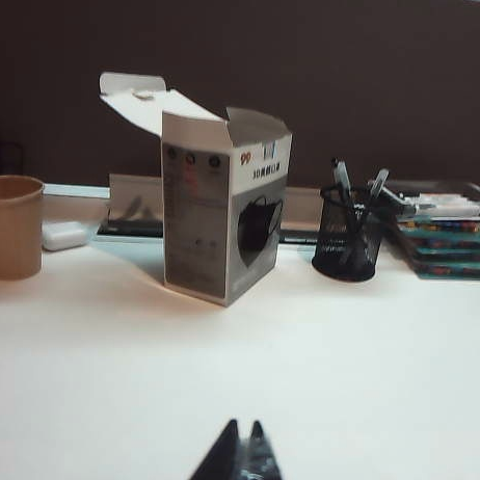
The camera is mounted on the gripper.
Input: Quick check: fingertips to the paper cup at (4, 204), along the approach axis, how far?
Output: 34.8 centimeters
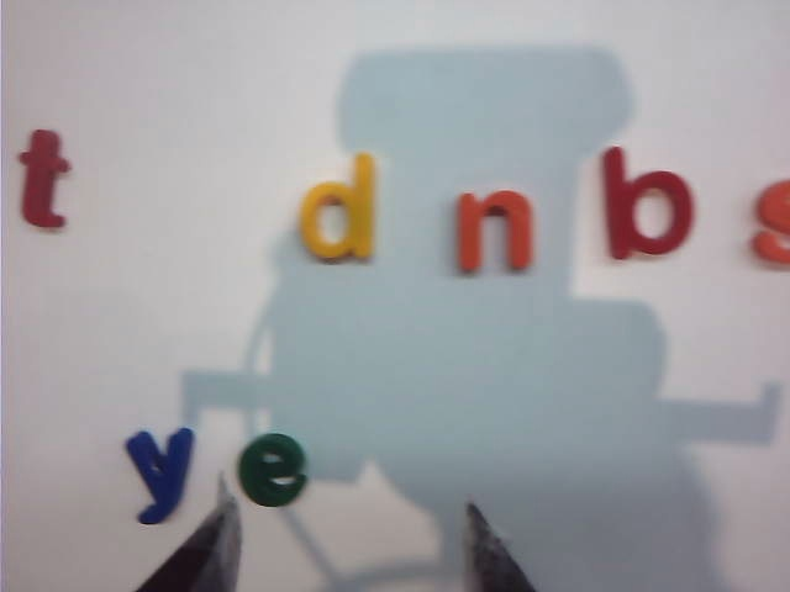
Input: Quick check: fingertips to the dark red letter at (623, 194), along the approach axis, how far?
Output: 9.0 centimeters
